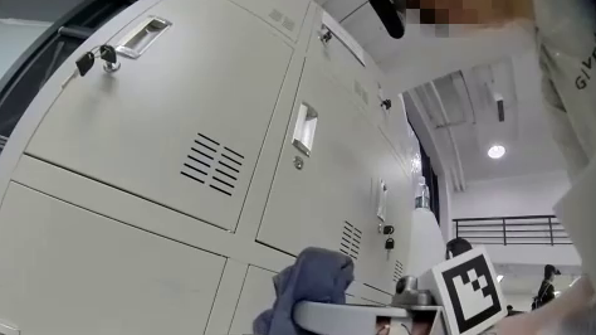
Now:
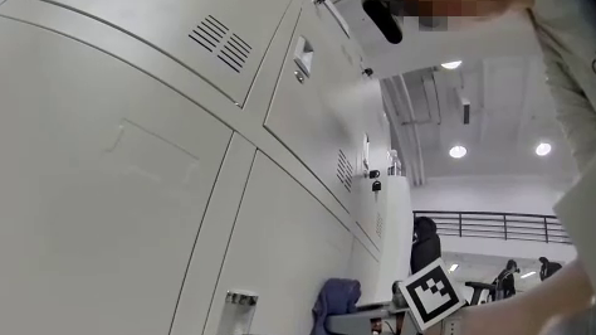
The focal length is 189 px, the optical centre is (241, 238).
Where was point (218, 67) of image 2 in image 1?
[210, 199]
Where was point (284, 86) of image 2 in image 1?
[280, 182]
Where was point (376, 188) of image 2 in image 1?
[389, 246]
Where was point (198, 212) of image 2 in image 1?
[200, 328]
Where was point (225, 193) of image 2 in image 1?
[221, 310]
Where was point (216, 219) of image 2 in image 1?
[214, 329]
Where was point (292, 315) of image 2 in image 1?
out of view
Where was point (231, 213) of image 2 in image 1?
[226, 322]
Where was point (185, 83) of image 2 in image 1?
[181, 230]
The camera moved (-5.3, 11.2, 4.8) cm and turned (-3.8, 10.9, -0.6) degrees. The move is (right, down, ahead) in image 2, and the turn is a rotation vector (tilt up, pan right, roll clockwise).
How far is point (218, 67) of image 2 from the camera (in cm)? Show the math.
Match in image 1: (210, 199)
Lens distortion: too large to triangulate
Depth by eye ≈ 15.2 cm
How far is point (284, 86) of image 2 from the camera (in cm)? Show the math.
Match in image 1: (280, 182)
Lens distortion: too large to triangulate
Depth by eye ≈ 21.3 cm
